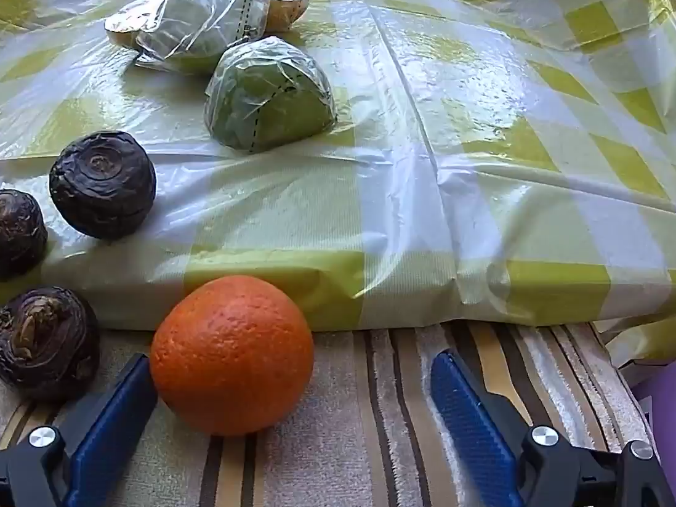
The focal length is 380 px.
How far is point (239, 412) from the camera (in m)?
0.084
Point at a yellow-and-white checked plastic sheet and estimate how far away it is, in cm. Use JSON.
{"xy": [516, 160], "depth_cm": 15.9}
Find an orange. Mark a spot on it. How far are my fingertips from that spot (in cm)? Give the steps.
Where the fingertips would meet: pixel (299, 363), depth ≈ 12.9 cm
Orange: pixel (233, 352), depth ≈ 8.4 cm
Forward = object depth - fingertip depth = 8.4 - 12.9 = -4.5 cm
Right of the fingertips ≈ -1.6 cm
Down from the fingertips ≈ -1.5 cm
Straight-line distance = √(forward² + right² + down²) = √((-4.5)² + (-1.6)² + (-1.5)²) = 5.0 cm
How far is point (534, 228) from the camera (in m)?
0.133
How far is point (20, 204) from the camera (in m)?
0.111
